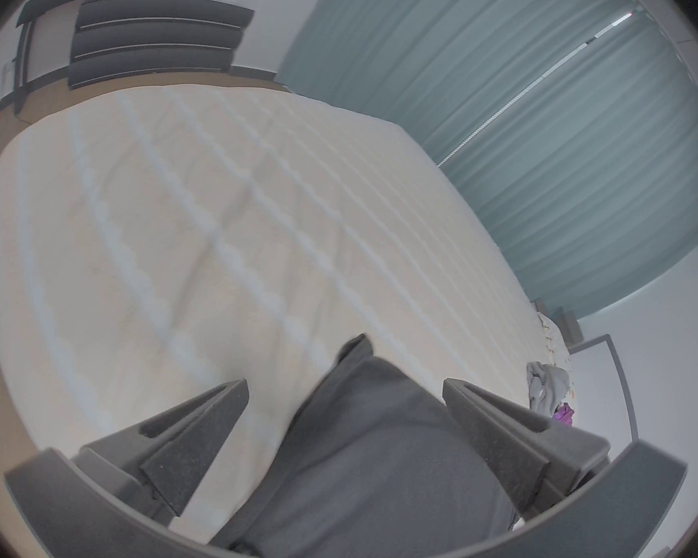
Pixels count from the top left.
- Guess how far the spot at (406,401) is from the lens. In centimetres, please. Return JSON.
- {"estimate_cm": 20.0}
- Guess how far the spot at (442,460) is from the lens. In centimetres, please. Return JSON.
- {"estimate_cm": 19.5}
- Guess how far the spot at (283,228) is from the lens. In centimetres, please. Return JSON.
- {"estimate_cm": 22.2}
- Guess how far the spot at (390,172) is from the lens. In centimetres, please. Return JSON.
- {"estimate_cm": 50.1}
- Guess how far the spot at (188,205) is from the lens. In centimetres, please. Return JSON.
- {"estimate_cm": 16.5}
